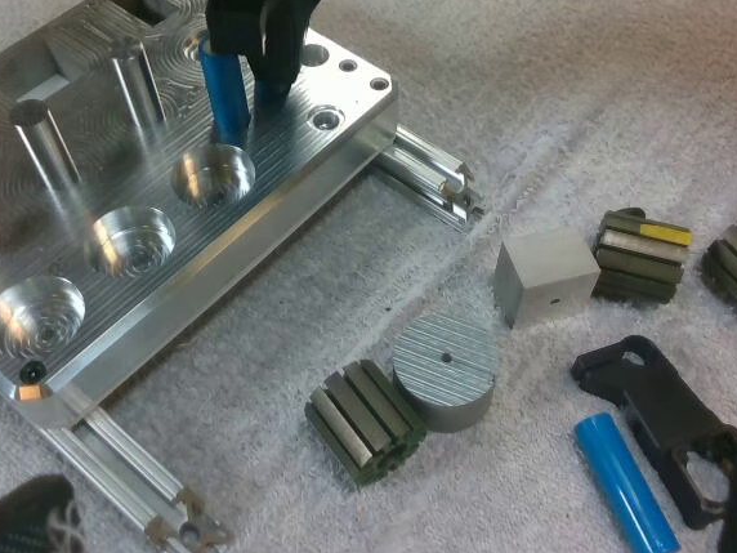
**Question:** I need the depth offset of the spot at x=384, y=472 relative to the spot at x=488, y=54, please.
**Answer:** about -159 millimetres

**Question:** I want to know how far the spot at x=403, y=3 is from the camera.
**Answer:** about 528 millimetres

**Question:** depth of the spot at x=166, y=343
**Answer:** about 360 millimetres

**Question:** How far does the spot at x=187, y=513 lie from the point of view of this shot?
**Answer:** about 319 millimetres

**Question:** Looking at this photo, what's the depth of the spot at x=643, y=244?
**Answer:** about 378 millimetres

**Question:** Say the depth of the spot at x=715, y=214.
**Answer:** about 429 millimetres

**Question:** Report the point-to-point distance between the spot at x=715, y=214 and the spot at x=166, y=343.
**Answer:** about 296 millimetres

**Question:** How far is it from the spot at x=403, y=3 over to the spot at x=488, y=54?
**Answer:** about 73 millimetres

